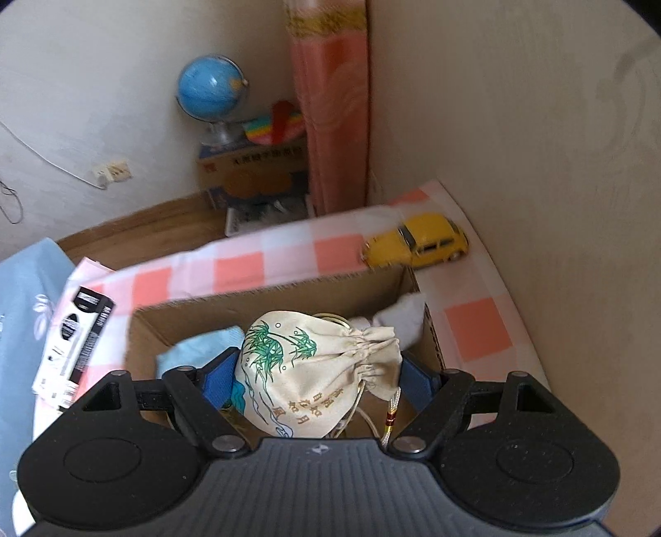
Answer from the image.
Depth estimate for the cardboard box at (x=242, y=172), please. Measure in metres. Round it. 0.86 metres.
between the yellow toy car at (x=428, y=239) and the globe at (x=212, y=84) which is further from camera The globe.
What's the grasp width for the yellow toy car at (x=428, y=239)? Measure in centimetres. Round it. 5 centimetres.
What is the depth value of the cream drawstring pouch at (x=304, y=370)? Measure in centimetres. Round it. 12 centimetres.
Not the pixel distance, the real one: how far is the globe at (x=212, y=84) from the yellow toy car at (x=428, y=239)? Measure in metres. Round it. 0.73 metres.
